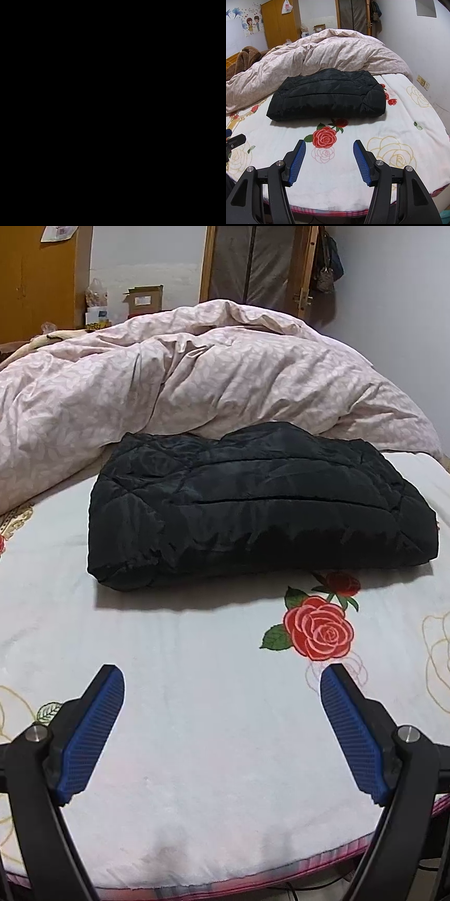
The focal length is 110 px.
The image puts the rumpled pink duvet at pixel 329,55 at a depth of 59.5 centimetres.
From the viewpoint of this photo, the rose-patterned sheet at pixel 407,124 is 35.6 centimetres away.
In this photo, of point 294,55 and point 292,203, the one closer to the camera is point 292,203.
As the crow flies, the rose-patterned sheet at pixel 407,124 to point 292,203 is 48.3 centimetres.
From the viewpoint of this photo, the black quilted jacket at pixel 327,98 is 36.3 centimetres away.
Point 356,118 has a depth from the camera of 40.8 centimetres.
